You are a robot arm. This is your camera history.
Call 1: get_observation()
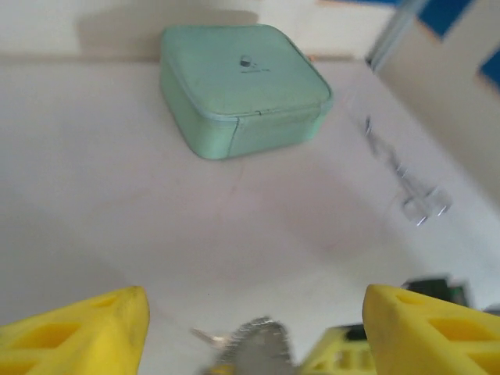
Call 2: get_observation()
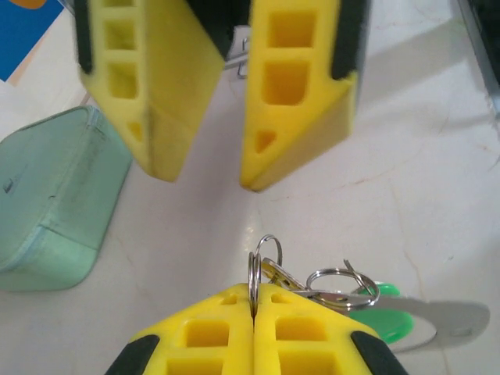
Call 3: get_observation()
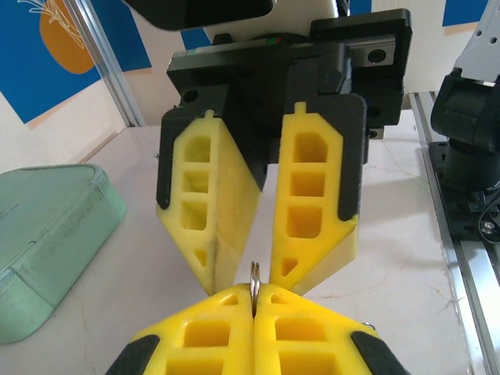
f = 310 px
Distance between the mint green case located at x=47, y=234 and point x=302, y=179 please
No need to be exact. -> 40 cm.
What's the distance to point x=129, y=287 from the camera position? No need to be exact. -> 39 cm.
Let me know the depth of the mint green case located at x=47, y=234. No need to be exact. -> 38 cm.
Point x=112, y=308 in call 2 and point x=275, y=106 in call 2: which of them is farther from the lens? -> Point x=112, y=308 in call 2.
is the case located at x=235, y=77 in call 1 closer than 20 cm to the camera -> No.
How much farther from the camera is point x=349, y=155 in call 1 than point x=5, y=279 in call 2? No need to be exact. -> 21 cm.
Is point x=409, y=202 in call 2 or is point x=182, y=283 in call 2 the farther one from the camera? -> Point x=182, y=283 in call 2.
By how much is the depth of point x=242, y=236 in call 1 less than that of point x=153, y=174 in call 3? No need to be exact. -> 19 cm.
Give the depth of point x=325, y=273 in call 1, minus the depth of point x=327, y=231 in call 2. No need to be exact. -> 14 cm.
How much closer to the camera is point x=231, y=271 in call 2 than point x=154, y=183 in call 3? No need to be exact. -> 27 cm.
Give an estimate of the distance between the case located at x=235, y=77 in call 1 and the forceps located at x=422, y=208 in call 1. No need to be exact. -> 40 cm.
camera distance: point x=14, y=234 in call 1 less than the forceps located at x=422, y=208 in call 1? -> Yes.
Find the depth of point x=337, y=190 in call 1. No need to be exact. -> 52 cm.
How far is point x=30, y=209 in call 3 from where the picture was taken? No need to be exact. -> 42 cm.
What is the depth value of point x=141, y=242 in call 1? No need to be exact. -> 38 cm.
